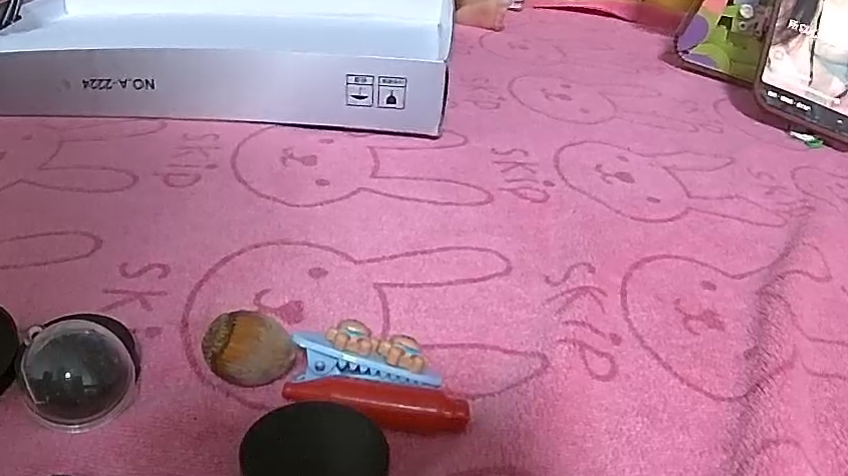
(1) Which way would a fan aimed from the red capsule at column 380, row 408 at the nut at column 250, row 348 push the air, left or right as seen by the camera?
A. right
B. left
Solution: B
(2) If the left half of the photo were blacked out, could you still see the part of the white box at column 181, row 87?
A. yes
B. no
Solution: B
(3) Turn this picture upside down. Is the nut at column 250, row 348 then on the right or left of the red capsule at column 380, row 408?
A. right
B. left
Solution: A
